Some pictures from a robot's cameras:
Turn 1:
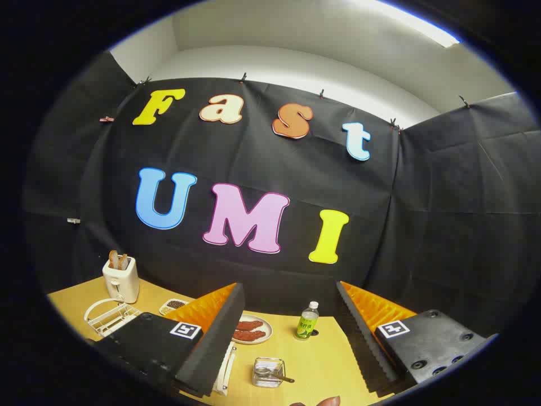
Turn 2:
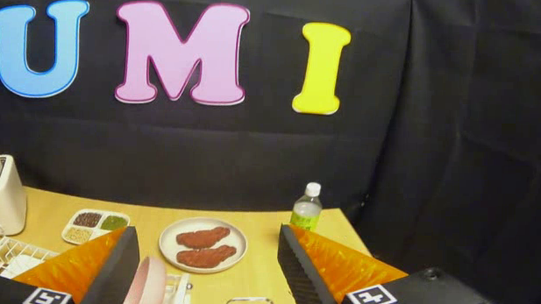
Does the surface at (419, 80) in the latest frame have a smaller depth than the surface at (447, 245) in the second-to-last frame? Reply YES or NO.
NO
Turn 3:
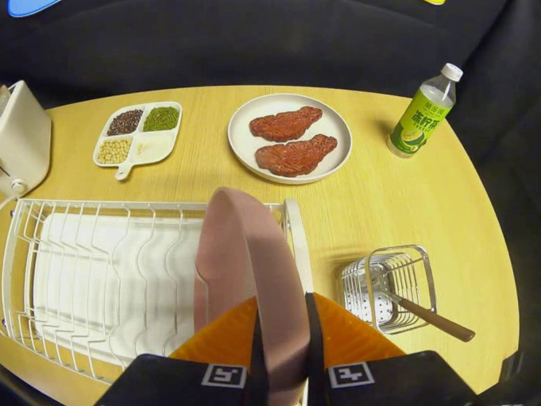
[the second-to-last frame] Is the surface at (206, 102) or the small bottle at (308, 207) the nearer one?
small bottle at (308, 207)
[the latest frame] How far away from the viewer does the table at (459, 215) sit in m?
0.362
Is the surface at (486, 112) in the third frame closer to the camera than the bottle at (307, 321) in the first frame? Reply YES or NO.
NO
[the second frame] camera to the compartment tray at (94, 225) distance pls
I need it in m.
0.583
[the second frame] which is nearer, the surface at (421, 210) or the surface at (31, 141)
surface at (31, 141)
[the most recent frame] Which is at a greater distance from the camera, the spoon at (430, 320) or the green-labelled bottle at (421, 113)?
green-labelled bottle
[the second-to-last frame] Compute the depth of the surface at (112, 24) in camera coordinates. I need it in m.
0.568
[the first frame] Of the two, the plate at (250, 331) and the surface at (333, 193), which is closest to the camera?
plate at (250, 331)
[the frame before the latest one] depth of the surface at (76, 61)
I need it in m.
0.578
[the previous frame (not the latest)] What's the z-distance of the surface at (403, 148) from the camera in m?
0.957
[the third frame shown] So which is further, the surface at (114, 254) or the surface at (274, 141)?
surface at (274, 141)
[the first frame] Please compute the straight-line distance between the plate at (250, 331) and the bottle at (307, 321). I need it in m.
0.215
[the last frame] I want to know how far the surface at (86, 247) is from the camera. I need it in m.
0.287
